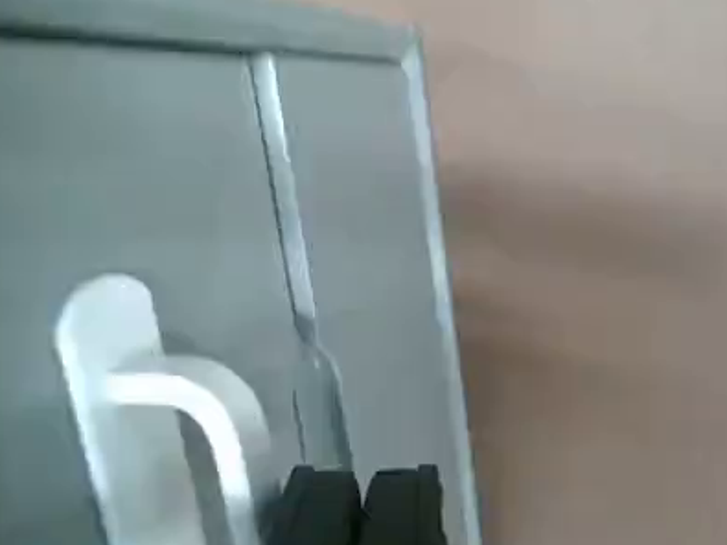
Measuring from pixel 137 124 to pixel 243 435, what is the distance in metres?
0.082

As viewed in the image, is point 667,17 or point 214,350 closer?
point 214,350

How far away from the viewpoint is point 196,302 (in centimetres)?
19.8

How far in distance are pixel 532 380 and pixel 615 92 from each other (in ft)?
0.533

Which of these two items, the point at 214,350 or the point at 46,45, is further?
the point at 214,350

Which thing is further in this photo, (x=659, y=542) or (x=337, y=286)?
(x=659, y=542)

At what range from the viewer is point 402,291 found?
1.121 ft

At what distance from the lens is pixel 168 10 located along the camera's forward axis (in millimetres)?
187

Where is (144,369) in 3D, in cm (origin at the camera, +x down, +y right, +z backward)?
(2.2, -4.9, -16.3)

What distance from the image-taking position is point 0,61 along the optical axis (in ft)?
0.476

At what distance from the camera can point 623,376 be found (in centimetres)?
38.2

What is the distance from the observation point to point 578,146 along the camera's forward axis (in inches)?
14.27

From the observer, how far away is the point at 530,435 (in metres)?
0.409

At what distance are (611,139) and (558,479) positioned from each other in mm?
197

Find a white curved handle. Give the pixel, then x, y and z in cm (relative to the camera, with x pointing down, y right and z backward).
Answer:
(161, 418), at (3.5, -4.8, -17.3)

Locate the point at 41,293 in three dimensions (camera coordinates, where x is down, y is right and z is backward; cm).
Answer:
(0.4, -6.6, -15.0)

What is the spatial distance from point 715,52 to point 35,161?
12.08 inches

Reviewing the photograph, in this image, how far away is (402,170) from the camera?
1.160 feet
